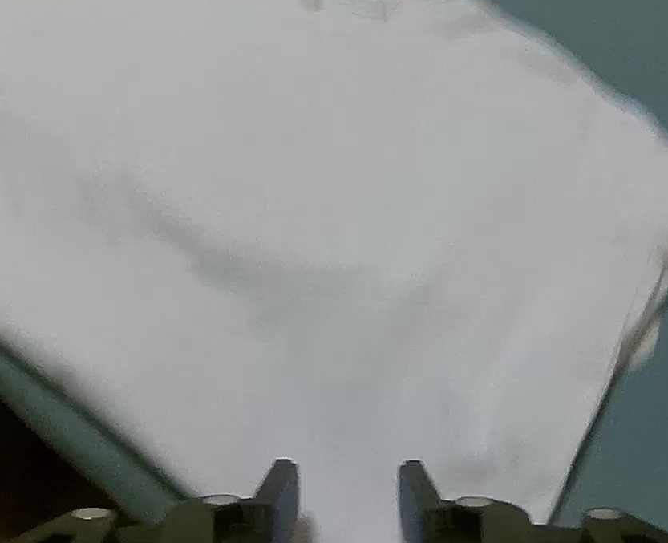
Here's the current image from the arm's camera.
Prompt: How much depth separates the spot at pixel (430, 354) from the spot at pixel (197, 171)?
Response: Roughly 5.2 cm farther from the camera.

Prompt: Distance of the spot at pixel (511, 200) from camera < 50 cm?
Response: Yes

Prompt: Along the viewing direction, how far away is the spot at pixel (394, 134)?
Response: About 25.5 cm from the camera.

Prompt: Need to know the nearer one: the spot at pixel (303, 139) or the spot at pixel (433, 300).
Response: The spot at pixel (433, 300) is in front.

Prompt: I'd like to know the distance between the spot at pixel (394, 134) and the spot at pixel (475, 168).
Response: Approximately 3.9 cm.

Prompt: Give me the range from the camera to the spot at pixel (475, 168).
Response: It's roughly 24.1 cm from the lens.

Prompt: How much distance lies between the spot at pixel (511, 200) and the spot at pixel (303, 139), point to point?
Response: Just about 9.2 cm.

